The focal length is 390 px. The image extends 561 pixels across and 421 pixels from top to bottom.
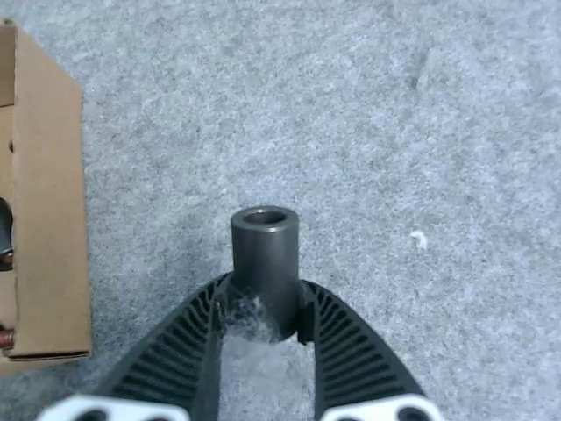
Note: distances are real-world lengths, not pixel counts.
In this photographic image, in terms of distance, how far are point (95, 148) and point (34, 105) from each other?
0.040 m

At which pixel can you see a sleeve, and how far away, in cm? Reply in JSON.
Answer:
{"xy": [264, 249], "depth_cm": 10.9}

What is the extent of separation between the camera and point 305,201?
19.1 cm

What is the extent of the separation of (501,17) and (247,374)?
0.719ft

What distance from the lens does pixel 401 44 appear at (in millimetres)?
210

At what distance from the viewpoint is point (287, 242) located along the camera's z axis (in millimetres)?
111

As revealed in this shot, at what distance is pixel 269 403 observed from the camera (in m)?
0.166

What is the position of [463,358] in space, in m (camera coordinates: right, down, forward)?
(0.071, 0.060, 0.163)

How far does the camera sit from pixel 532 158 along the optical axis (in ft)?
0.604

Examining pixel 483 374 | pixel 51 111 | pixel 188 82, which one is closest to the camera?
pixel 483 374

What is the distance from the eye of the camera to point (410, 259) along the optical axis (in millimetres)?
177

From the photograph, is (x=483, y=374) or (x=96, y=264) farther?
(x=96, y=264)

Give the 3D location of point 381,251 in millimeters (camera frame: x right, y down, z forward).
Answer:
(41, 18, 179)

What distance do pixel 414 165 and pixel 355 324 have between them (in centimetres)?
11.0

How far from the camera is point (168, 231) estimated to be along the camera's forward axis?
194 millimetres

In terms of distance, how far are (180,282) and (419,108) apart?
145 millimetres

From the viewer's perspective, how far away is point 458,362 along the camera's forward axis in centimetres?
16.2

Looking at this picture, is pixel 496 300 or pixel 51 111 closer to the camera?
pixel 496 300
